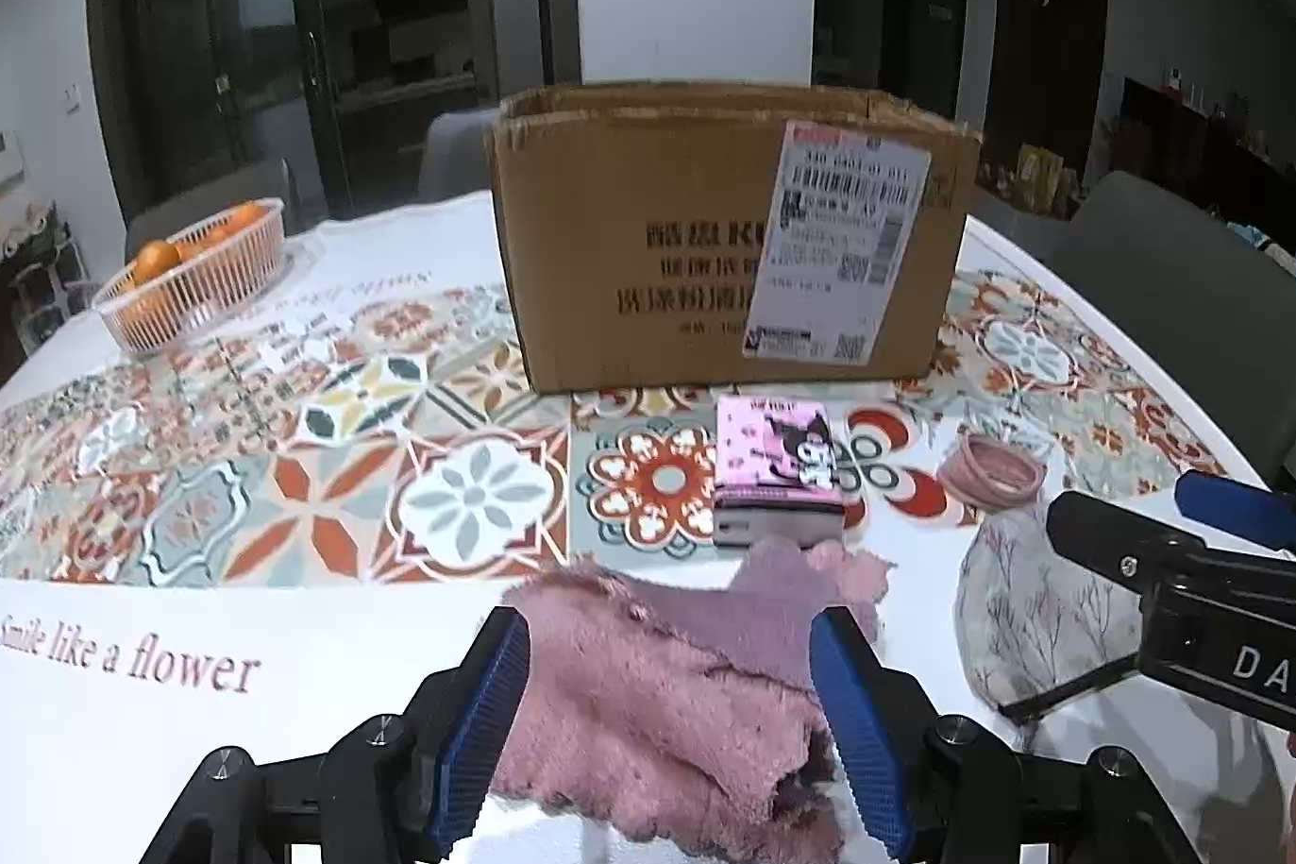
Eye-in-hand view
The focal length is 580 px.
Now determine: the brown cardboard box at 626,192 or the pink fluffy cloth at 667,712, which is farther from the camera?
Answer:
brown cardboard box
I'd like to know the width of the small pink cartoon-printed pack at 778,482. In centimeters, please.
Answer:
4.7
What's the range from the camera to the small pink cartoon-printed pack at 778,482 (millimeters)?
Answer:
220
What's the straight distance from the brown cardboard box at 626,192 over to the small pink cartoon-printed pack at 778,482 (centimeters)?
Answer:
13.9
